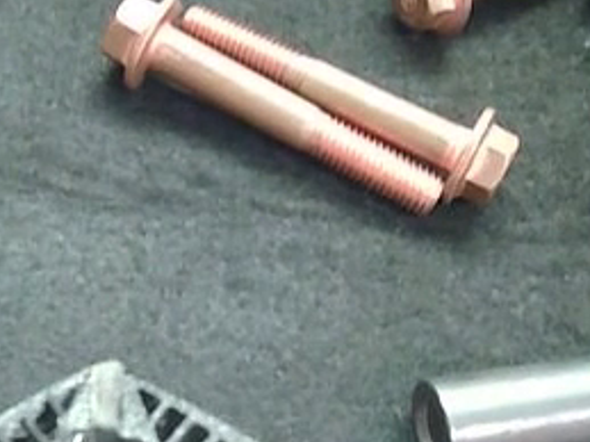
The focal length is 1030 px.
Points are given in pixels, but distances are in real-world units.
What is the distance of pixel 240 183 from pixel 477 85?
63 millimetres

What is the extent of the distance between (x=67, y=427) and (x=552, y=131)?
0.505ft

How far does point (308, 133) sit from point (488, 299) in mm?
49

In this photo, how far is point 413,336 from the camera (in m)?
0.20

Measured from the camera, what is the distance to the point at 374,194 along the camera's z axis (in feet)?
0.72

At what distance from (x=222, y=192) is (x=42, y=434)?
0.10 meters

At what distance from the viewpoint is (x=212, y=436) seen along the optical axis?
0.367 ft

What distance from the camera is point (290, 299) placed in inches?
7.97

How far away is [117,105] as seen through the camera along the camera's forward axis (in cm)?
21.4

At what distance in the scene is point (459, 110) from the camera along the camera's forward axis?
23.4 cm

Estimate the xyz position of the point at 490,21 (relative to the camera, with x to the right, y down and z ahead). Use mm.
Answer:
(46, -47, 249)

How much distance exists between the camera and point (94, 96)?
8.40 inches

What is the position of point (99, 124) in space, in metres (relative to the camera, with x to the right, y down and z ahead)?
(-0.040, -0.020, 0.211)

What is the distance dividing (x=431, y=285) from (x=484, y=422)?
3.6 cm

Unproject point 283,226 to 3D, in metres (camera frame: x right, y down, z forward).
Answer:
(-0.002, 0.001, 0.210)

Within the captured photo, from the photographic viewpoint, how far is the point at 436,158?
213 mm

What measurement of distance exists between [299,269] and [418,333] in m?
0.03

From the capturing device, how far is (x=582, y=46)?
0.25m
